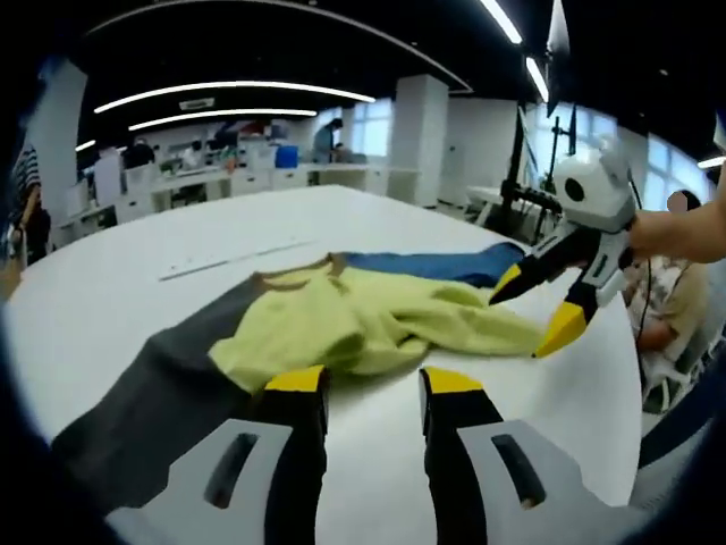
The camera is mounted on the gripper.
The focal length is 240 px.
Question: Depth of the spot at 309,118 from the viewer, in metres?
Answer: around 4.98 metres

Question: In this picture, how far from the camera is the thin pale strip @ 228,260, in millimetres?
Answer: around 338 millimetres

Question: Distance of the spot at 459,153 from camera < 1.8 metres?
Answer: no

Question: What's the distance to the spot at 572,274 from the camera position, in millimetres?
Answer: around 395 millimetres

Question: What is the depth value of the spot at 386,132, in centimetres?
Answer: around 430 centimetres

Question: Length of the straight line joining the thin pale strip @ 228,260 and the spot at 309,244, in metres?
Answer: around 0.15 metres

